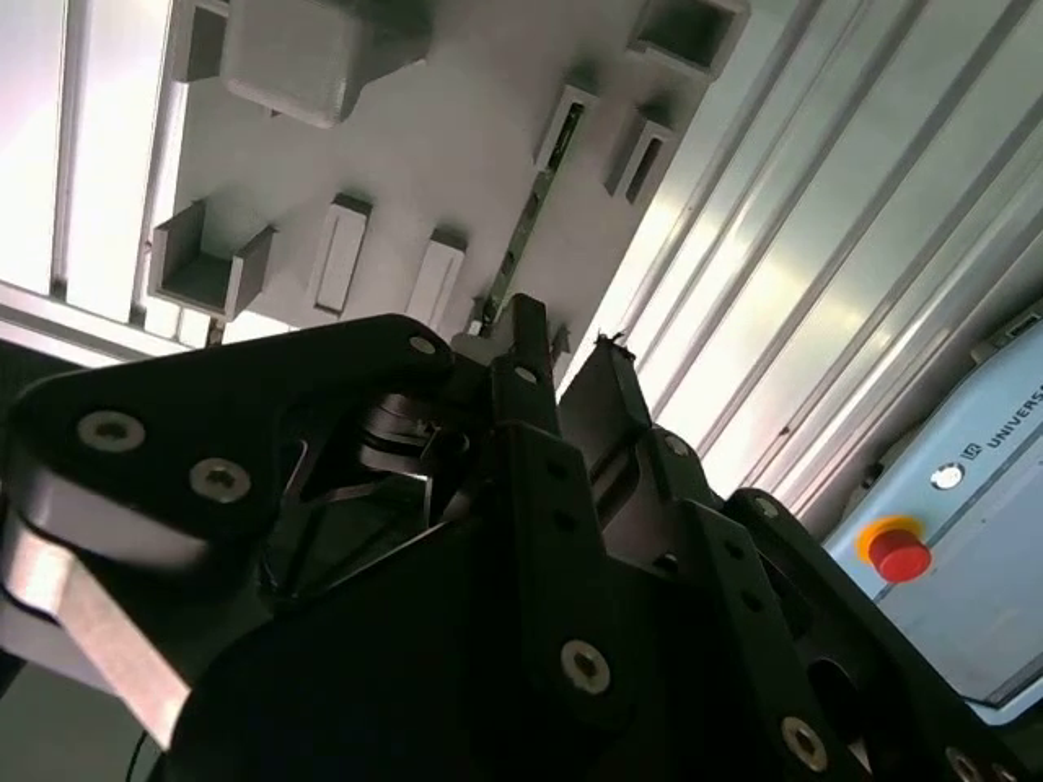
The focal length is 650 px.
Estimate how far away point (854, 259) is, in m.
0.324
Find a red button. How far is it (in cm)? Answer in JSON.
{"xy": [900, 557], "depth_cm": 34.7}
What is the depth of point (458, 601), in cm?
7.3
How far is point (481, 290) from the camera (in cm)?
32.1
